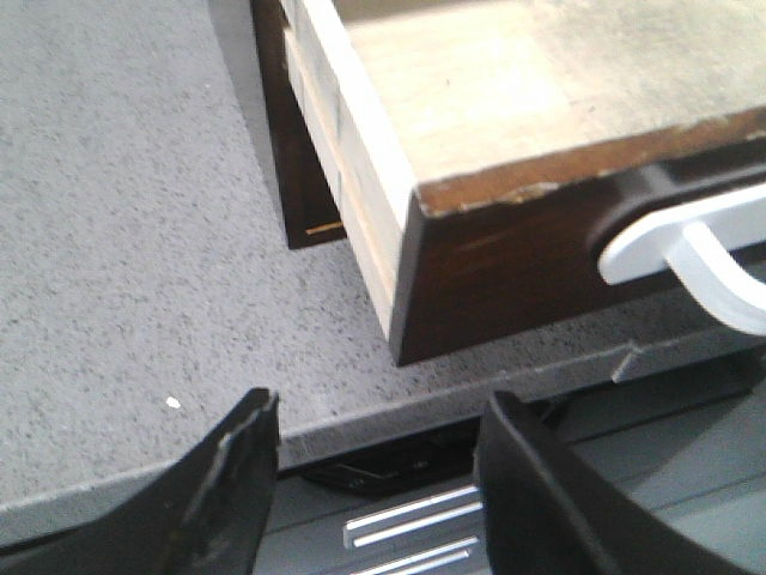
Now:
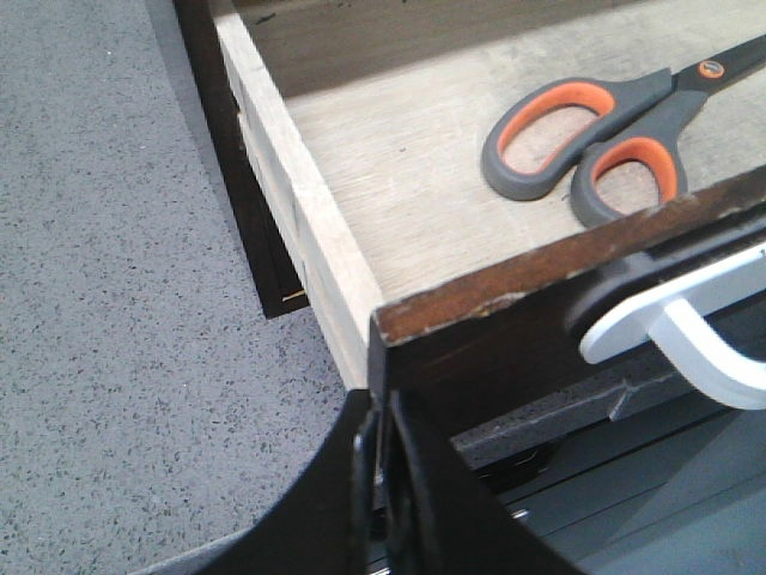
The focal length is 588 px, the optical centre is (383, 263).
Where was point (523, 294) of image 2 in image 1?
[556, 185]
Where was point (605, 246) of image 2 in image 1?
[637, 152]
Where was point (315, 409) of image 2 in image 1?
[330, 337]
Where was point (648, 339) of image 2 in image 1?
[666, 267]
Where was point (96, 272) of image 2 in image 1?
[128, 190]
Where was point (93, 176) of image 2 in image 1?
[131, 100]
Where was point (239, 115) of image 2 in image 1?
[287, 30]
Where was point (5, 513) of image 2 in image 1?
[31, 400]
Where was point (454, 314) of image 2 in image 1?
[490, 196]
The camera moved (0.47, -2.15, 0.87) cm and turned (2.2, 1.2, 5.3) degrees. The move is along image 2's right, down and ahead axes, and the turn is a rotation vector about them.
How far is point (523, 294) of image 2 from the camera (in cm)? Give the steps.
Same point in image 1: (556, 185)
Lens distortion: small
Corrected for the turn = (556, 185) rotated by (-2.2, -1.2, -5.3) degrees = (535, 193)
Disparity in y = 193 - 294 = -101 px
Pixels from centre = 193 - 263 = -70 px
Depth = (focal length * move down - pixels from centre * move ahead) / disparity = (588 * (-2.15) - (-70) * 0.87) / (-101) = (-1264.2 - (-60.9)) / (-101) = -1203.3 / (-101) = 11.9 cm
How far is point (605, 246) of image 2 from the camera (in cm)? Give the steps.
Same point in image 1: (637, 152)
Lens distortion: small
Corrected for the turn = (637, 152) rotated by (-2.2, -1.2, -5.3) degrees = (611, 154)
Disparity in y = 154 - 246 = -92 px
Pixels from centre = 154 - 263 = -109 px
Depth = (focal length * move down - pixels from centre * move ahead) / disparity = (588 * (-2.15) - (-109) * 0.87) / (-92) = (-1264.2 - (-94.83)) / (-92) = -1169.37 / (-92) = 12.7 cm
